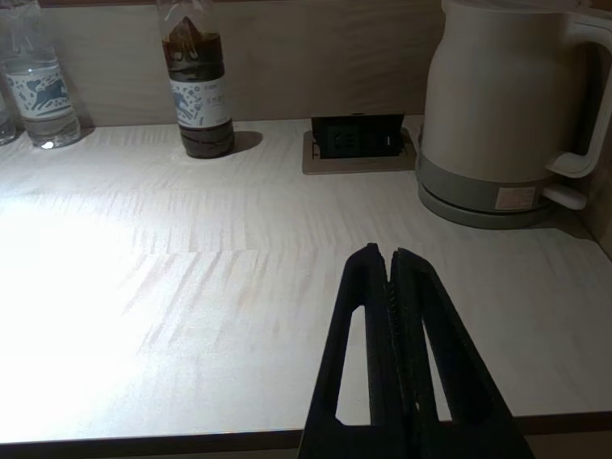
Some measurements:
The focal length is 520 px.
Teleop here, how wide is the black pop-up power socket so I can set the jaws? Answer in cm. My estimate is 5.4 cm.
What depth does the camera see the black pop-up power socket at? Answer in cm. 63.6 cm.
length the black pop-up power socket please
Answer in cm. About 10.9 cm, I think.
